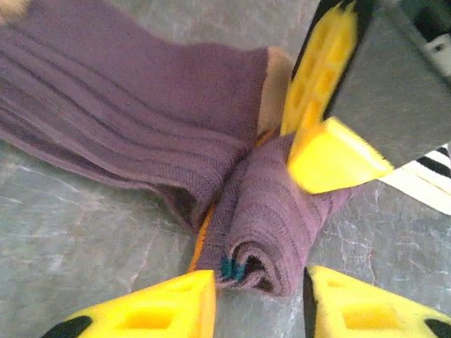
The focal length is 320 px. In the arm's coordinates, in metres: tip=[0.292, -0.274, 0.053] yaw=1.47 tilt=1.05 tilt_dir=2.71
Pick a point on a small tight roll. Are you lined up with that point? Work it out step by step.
Small tight roll: at (266, 234)
Spot straight below the gripper: (229, 293)
Error right in the image ≈ 0.005 m
Error up in the image ≈ 0.017 m
Image right, in the arm's axes = (cos(yaw), sin(yaw)) = (cos(1.47), sin(1.47)) = (0.101, 0.995)
Image up, in the arm's axes = (-sin(yaw), cos(yaw)) = (-0.995, 0.101)
Move = error right · image right + error up · image up = 0.005 · (0.101, 0.995) + 0.017 · (-0.995, 0.101) = (-0.016, 0.007) m
Goal = tip + move = (0.292, -0.274) + (-0.016, 0.007) = (0.276, -0.267) m
Length of the move = √((-0.016)² + 0.007²) = 0.017 m
Lined up (within 0.02 m)? 0.017 < 0.02, so yes
